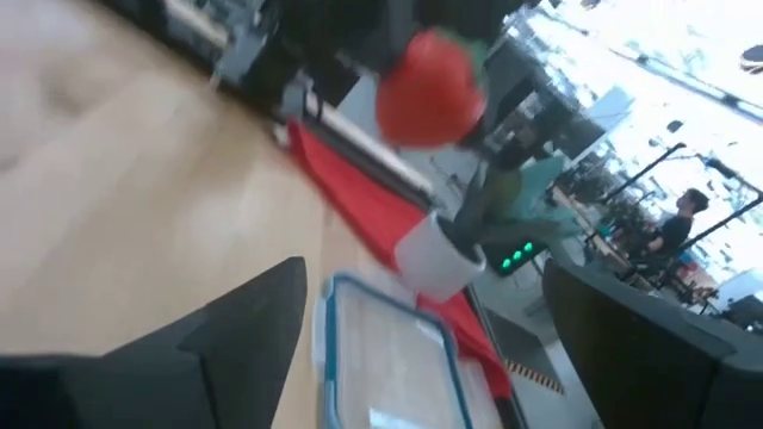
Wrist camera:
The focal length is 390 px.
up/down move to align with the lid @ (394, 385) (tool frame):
down: 8 inches
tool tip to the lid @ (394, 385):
11 inches
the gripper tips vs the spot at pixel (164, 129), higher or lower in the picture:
lower
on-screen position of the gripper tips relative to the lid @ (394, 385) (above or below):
above
